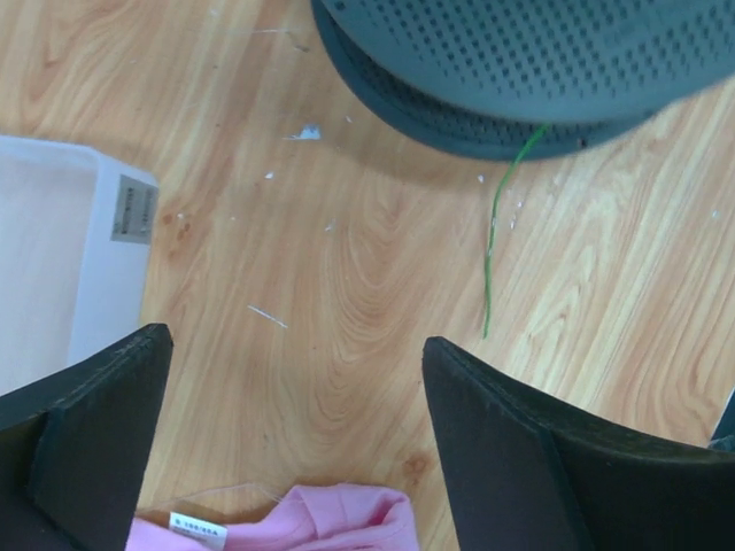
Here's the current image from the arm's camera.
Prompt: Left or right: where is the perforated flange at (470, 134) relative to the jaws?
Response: right

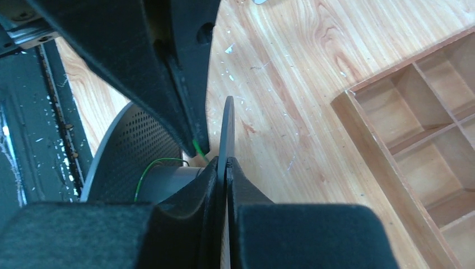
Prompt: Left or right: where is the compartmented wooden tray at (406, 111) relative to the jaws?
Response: right

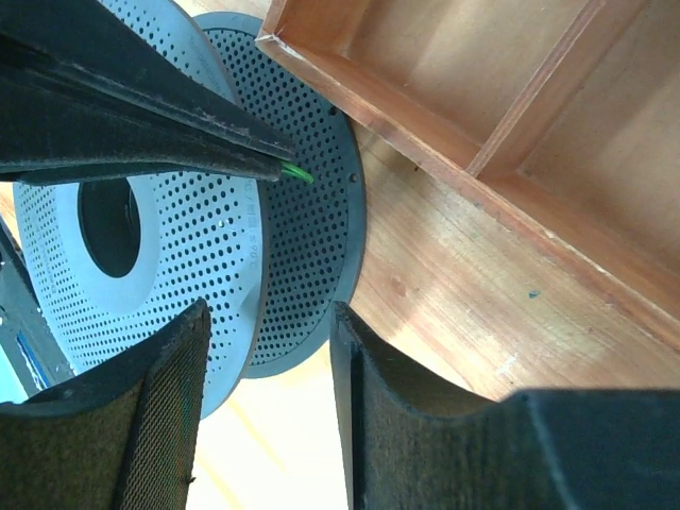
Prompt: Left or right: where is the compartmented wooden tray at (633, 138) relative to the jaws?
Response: right

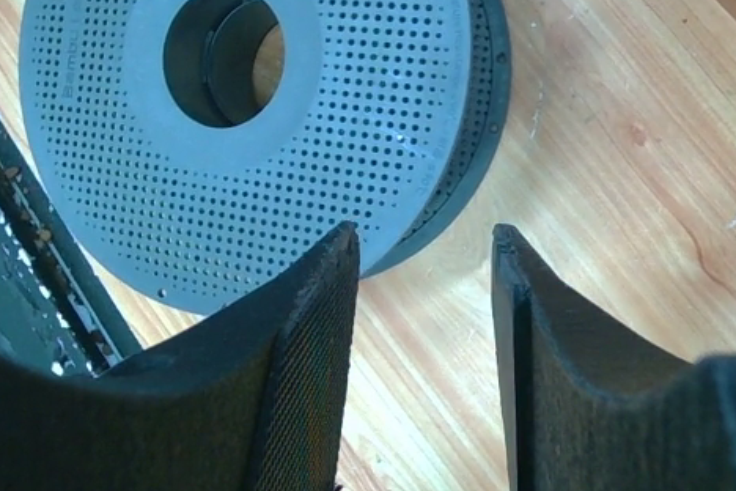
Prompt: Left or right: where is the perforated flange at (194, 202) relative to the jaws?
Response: left

